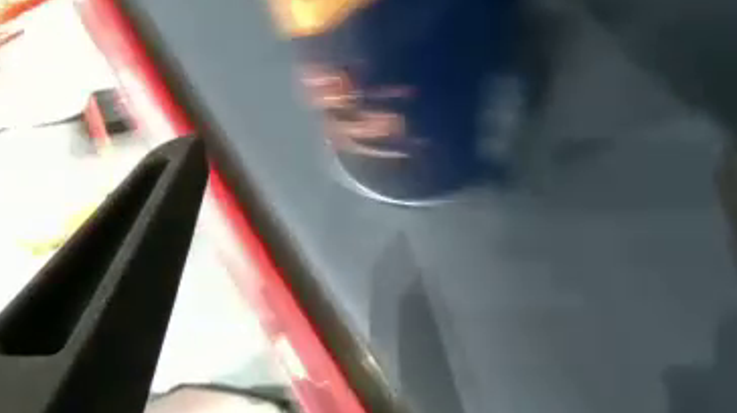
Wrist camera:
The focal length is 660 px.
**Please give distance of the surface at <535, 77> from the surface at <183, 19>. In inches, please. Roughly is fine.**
Estimated: 6 in.

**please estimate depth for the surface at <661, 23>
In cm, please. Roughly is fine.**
It's about 22 cm away.

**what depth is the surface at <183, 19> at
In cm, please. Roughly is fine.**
Roughly 27 cm from the viewpoint.

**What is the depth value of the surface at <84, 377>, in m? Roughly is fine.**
That's 0.08 m.

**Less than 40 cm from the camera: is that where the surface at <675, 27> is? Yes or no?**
yes

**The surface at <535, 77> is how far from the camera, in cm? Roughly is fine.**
Looks like 23 cm.

